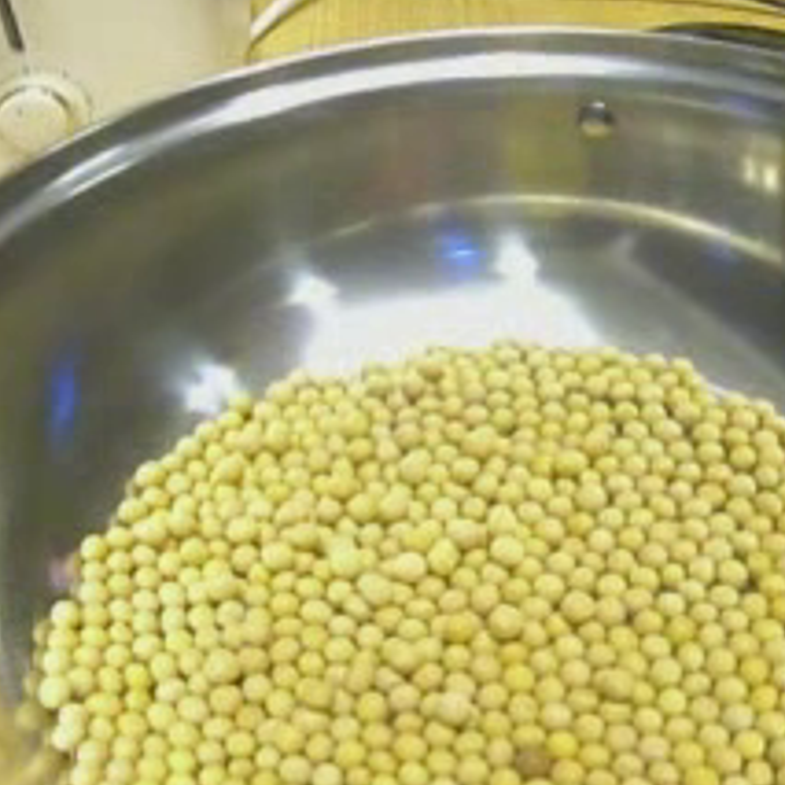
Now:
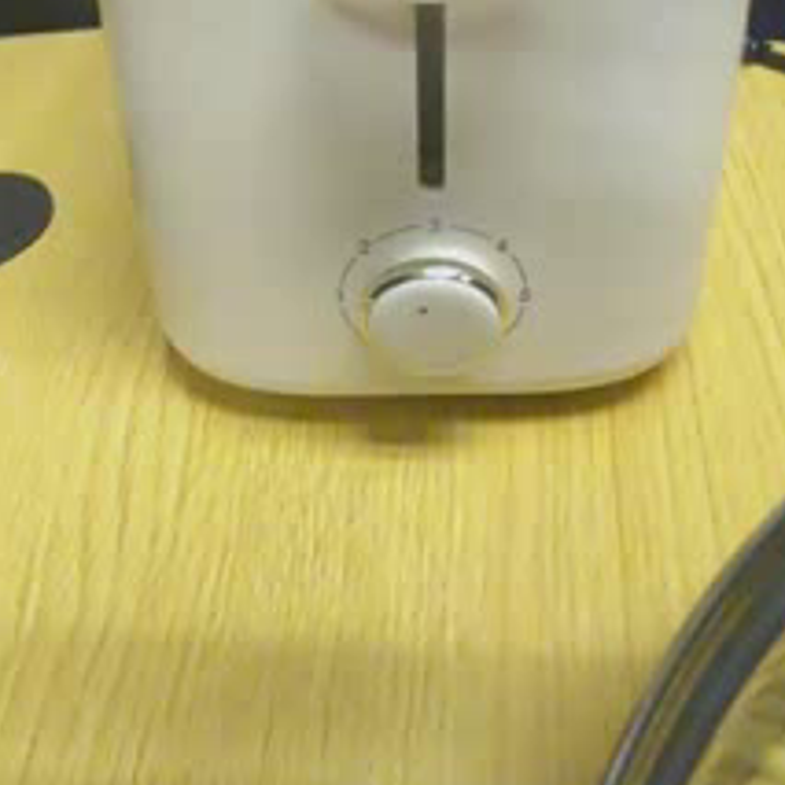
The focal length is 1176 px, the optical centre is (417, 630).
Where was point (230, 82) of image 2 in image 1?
out of view
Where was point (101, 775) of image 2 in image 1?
out of view
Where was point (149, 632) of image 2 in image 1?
out of view
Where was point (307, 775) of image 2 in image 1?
out of view
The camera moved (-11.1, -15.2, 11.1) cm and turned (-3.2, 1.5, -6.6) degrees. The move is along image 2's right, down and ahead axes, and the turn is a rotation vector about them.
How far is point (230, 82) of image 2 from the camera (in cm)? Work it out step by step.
In image 1: out of view, so can't triangulate
Depth: about 17.2 cm
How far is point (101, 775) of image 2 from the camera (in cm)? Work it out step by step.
In image 1: out of view, so can't triangulate
Depth: about 19.7 cm
